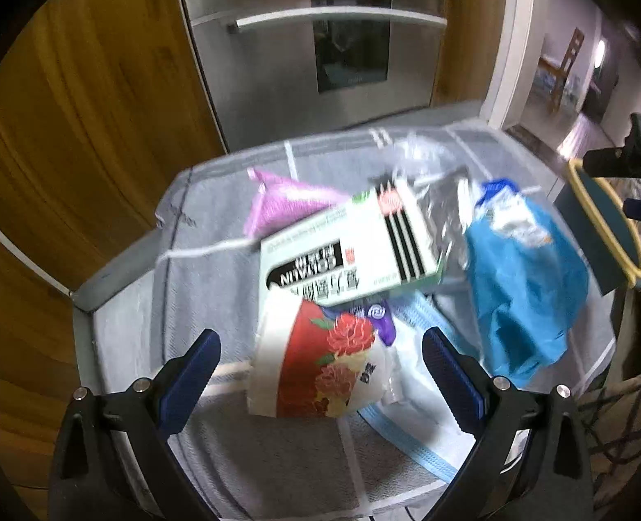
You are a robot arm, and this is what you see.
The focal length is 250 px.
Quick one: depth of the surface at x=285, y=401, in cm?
Approximately 13.4 centimetres.

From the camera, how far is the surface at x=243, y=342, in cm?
18.0 centimetres.

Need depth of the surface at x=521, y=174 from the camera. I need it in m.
Looks like 0.267 metres.

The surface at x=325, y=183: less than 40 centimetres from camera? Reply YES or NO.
YES

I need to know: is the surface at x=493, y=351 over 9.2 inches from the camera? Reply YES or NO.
NO

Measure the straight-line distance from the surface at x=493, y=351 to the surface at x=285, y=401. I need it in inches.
They're about 5.2 inches apart.

